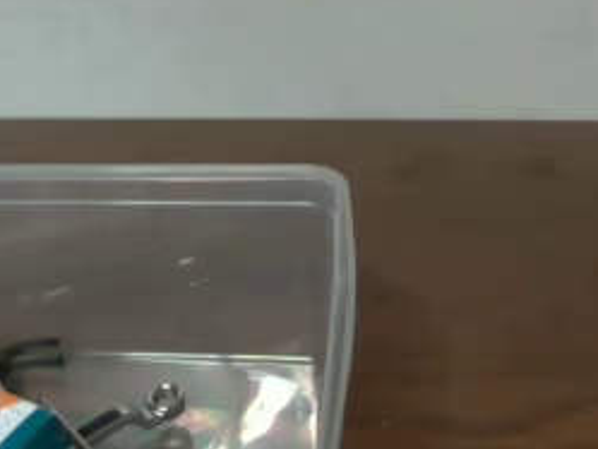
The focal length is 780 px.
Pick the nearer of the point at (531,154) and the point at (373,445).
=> the point at (373,445)
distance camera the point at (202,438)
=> 0.335 m
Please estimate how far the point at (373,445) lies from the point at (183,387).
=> 0.094 m
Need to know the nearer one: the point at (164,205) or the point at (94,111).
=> the point at (164,205)
